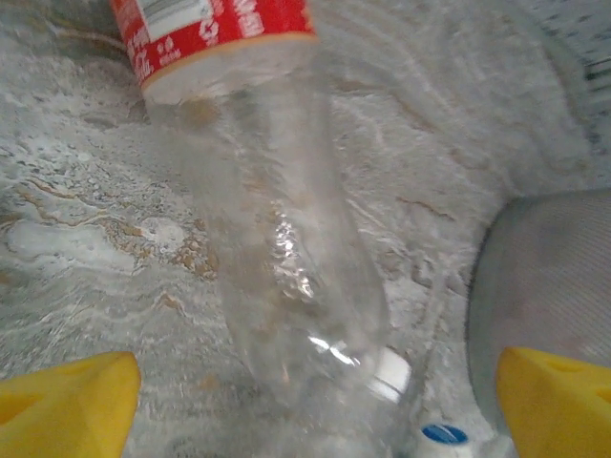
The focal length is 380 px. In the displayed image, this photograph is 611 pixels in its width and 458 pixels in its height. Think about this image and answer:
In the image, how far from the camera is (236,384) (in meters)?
0.165

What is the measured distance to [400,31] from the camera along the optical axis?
233 millimetres

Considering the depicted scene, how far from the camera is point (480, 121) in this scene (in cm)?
29.1

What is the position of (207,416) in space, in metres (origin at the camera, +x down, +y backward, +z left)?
(0.079, -0.157, 0.043)

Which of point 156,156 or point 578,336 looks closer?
point 156,156

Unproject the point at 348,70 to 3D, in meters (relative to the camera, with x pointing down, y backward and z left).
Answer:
(-0.088, -0.206, -0.021)

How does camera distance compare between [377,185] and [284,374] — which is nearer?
[284,374]

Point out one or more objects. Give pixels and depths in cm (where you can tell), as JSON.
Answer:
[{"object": "red-label bottle", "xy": [277, 219]}, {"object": "desk", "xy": [86, 191], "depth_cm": 13.0}]

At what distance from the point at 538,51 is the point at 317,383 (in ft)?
1.263

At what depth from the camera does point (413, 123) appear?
24.0 centimetres

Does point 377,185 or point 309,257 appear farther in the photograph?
point 377,185

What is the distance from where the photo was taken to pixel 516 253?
264 mm

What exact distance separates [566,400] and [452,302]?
8.18 inches

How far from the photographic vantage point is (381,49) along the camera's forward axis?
0.730ft

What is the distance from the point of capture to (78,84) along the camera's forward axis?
0.129 metres

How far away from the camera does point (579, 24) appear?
0.399 m

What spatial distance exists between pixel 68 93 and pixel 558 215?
29.9 centimetres

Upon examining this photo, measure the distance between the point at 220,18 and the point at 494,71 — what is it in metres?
0.280
